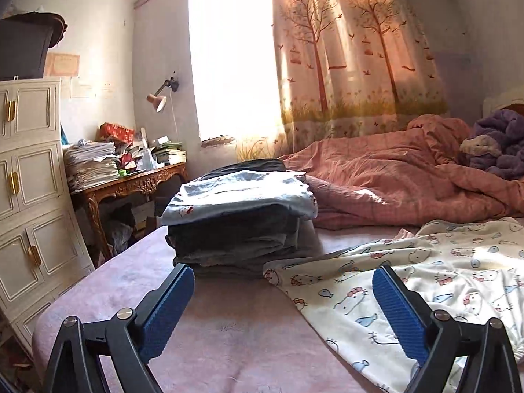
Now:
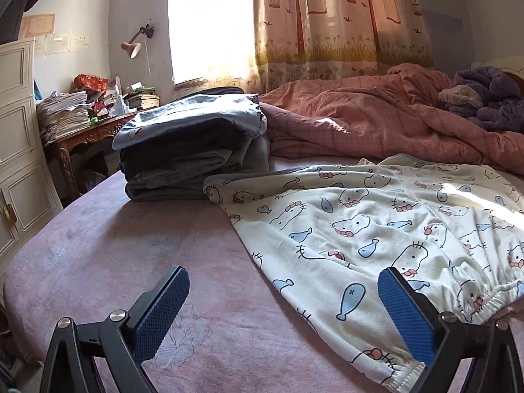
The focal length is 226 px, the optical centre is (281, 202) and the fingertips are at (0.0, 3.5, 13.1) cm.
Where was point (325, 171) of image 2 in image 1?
[374, 251]
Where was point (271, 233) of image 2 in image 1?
[342, 321]
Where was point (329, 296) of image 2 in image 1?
[401, 372]
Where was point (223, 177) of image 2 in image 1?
[282, 262]
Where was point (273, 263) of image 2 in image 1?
[349, 348]
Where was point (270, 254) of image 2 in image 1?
[343, 340]
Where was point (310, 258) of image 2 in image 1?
[382, 343]
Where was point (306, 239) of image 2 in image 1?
[372, 324]
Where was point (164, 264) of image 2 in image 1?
[238, 350]
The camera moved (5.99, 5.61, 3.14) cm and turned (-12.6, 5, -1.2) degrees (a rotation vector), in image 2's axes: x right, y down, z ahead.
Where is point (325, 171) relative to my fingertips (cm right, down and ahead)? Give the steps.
In image 1: (374, 251)
Lens distortion: too large to triangulate
Depth ≈ 35.9 cm
Right of the camera ≈ 7.1 cm
Down from the camera ≈ -5.2 cm
From the fingertips = (right, down, depth) - fingertips = (7.1, -5.2, 35.9) - (0.0, 3.5, 13.1) = (7.1, -8.7, 22.8) cm
Between the fingers? no
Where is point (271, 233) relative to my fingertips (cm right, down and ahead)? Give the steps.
In image 1: (342, 321)
Lens distortion: too large to triangulate
Depth ≈ 25.1 cm
Right of the camera = (x - centre x) × depth / focal length = (271 - 281) × 25.1 / 226 = -1.1 cm
Down from the camera = (y - centre y) × depth / focal length = (233 - 202) × 25.1 / 226 = 3.4 cm
From the fingertips = (right, down, depth) - fingertips = (-1.1, 3.4, 25.1) - (0.0, 3.5, 13.1) = (-1.1, -0.1, 12.0) cm
Between the fingers? no
